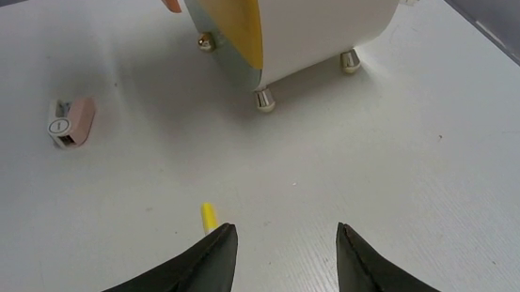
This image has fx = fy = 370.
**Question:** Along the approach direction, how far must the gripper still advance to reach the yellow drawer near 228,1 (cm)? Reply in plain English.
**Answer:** Moving straight along its axis, the tool tip reaches the level of the yellow drawer after 25.0 centimeters.

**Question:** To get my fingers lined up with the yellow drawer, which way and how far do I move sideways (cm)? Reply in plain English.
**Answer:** Taken left-right from the claw, the yellow drawer is located 5.9 centimeters to the left.

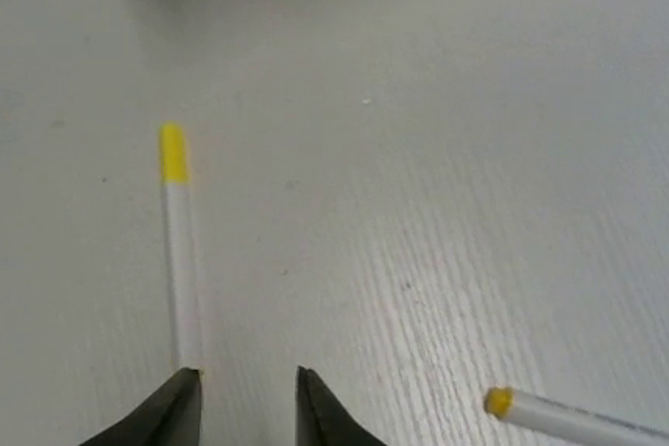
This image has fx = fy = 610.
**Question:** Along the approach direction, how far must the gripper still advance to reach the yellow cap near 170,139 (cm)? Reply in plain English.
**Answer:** Moving straight along its axis, the tool tip reaches the level of the yellow cap near 170,139 after 16.6 centimeters.

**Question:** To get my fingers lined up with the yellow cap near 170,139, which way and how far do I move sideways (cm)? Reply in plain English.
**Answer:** Taken left-right from the claw, the yellow cap near 170,139 is located 4.3 centimeters to the left.

